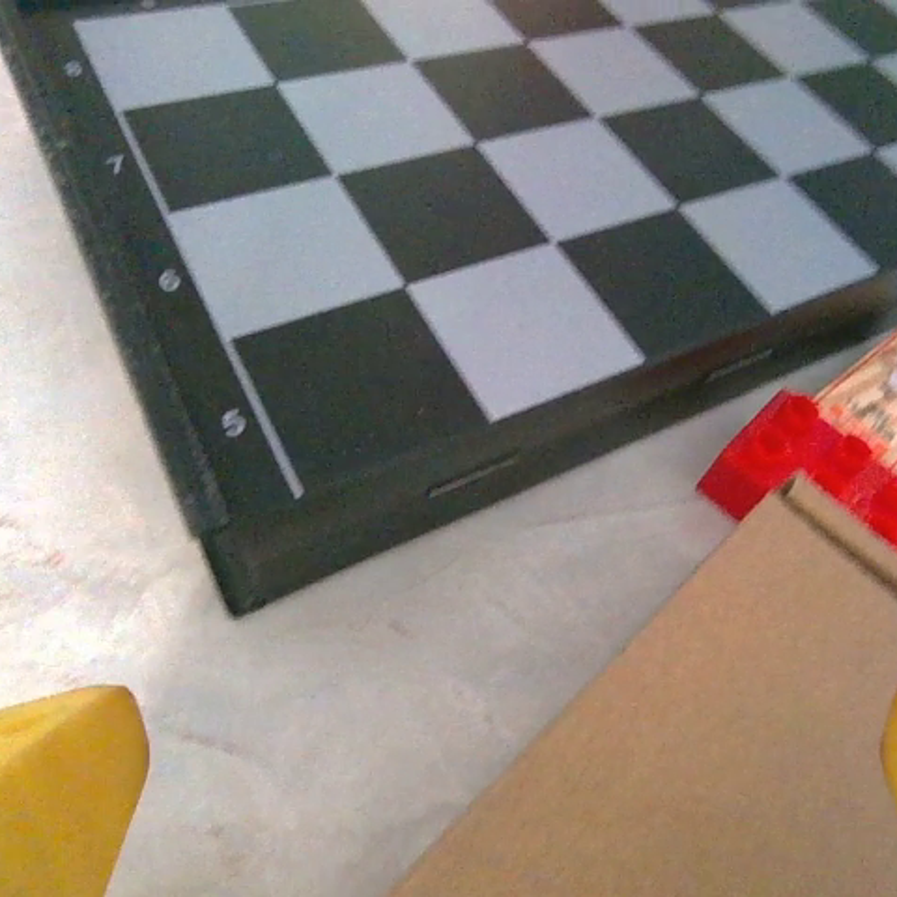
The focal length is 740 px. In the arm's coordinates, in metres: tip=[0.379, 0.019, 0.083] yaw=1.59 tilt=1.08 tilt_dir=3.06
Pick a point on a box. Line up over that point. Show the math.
Box: at (711, 767)
Spot straight below the gripper: (486, 769)
Gap right in the image ≈ 0.036 m
Gap up in the image ≈ 0.001 m
Image right, in the arm's axes = (cos(yaw), sin(yaw)) = (cos(1.59), sin(1.59)) = (-0.019, 1.000)
Image up, in the arm's axes = (-sin(yaw), cos(yaw)) = (-1.000, -0.019)
Move = gap right × image right + gap up × image up = 0.036 × (-0.019, 1.000) + 0.001 × (-1.000, -0.019) = (-0.002, 0.036) m
New position = tip + move = (0.379, 0.019) + (-0.002, 0.036) = (0.377, 0.055) m
Distance to move = √((-0.002)² + 0.036²) = 0.036 m
Lined up already (within 0.02 m)? 0.036 ≥ 0.02, so no
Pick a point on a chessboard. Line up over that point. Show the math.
Chessboard: at (419, 253)
Spot straight below the gripper: (486, 769)
Gap right in the image ≈ -0.017 m
Gap up in the image ≈ 0.110 m
Image right, in the arm's axes = (cos(yaw), sin(yaw)) = (cos(1.59), sin(1.59)) = (-0.019, 1.000)
Image up, in the arm's axes = (-sin(yaw), cos(yaw)) = (-1.000, -0.019)
Move = gap right × image right + gap up × image up = -0.017 × (-0.019, 1.000) + 0.110 × (-1.000, -0.019) = (-0.110, -0.019) m
New position = tip + move = (0.379, 0.019) + (-0.110, -0.019) = (0.269, 0.000) m
Distance to move = √((-0.110)² + (-0.019)²) = 0.112 m
Lined up already (within 0.02 m)? 0.112 ≥ 0.02, so no
